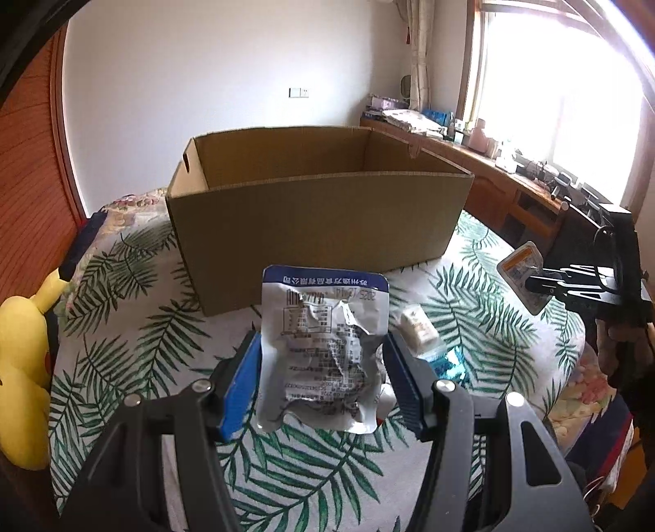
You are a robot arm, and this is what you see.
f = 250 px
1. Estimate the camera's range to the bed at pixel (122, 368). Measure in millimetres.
160 mm.
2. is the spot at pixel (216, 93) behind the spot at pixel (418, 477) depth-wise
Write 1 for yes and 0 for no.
1
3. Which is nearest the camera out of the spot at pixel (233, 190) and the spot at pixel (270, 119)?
The spot at pixel (233, 190).
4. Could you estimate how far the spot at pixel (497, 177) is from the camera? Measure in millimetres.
1048 mm.
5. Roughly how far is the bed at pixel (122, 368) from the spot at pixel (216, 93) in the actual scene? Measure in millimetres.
1977 mm.
